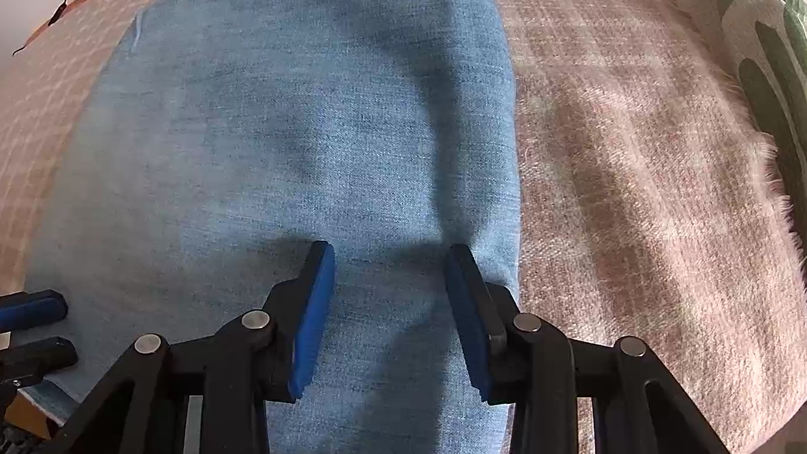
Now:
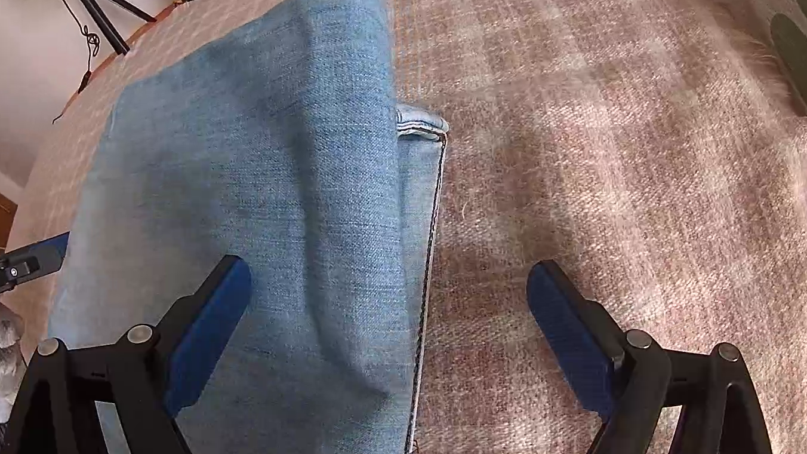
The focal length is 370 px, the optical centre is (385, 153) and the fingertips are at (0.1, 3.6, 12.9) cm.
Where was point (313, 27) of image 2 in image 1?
out of view
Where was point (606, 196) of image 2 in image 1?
[630, 156]
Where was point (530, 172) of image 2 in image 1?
[579, 131]
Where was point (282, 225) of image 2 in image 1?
[410, 142]
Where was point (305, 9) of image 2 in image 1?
out of view
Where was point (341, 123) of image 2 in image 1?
[481, 63]
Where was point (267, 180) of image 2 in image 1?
[392, 101]
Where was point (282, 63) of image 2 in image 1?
[410, 3]
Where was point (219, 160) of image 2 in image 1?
[327, 76]
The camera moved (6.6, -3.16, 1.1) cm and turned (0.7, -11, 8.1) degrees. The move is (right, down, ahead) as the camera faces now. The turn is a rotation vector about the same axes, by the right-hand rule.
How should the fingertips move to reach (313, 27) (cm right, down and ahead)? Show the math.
In image 1: out of view, so can't triangulate
Depth by eye ≈ 12.4 cm
Right of the camera ≈ -2.5 cm
Down from the camera ≈ -4.5 cm
From the fingertips = (right, down, depth) - fingertips = (-2.5, -4.5, 12.4) - (0.1, 3.6, 12.9) = (-2.6, -8.1, -0.5) cm
Would closing now pinch that exact spot? no
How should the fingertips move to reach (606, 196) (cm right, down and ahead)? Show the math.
In image 1: (630, 156)
Lens distortion: too large to triangulate
Depth by eye ≈ 11.8 cm
Right of the camera ≈ 8.2 cm
Down from the camera ≈ 1.6 cm
From the fingertips = (right, down, depth) - fingertips = (8.2, 1.6, 11.8) - (0.1, 3.6, 12.9) = (8.1, -2.0, -1.1) cm
Would closing now pinch that exact spot? no
